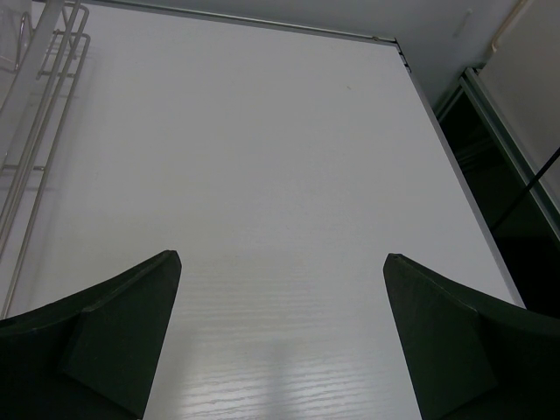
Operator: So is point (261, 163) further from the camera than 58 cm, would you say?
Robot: no
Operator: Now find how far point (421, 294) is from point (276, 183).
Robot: 22 cm
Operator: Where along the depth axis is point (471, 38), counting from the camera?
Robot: 59 cm
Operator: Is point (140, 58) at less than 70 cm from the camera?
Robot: yes
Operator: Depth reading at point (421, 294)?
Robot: 11 cm
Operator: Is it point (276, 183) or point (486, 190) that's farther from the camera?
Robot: point (486, 190)
